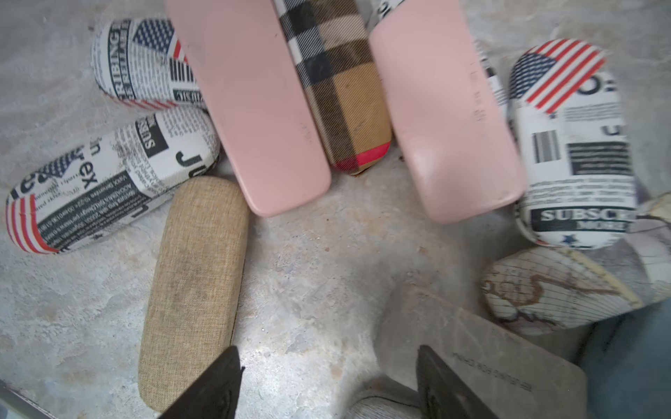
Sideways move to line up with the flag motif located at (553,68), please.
right by 17.7 cm
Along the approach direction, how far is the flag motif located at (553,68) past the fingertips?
15.5 cm
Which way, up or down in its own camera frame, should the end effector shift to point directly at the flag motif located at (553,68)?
up
